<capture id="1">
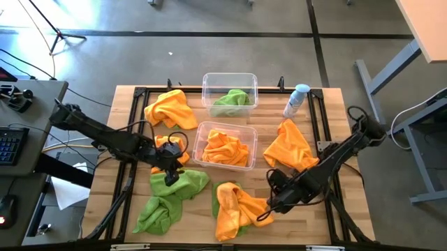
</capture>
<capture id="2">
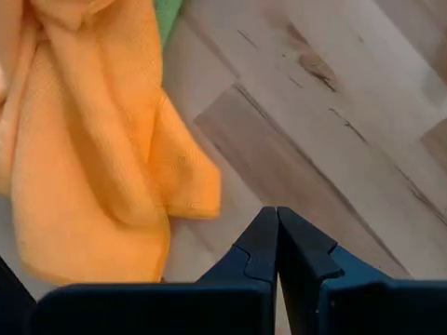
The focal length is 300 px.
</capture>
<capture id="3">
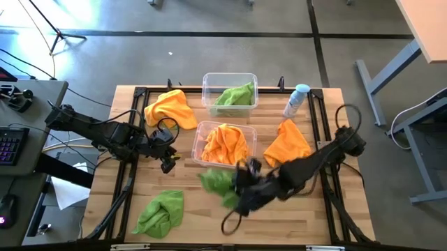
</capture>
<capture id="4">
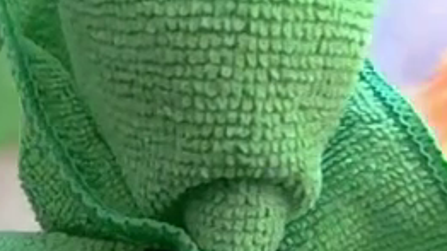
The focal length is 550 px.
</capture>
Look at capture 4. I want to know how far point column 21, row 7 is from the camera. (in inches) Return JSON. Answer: {"answer_in": 4.2}
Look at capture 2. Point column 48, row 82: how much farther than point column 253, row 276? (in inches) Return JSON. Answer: {"answer_in": 4.4}
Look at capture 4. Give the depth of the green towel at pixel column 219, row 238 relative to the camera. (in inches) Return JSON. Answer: {"answer_in": 3.3}
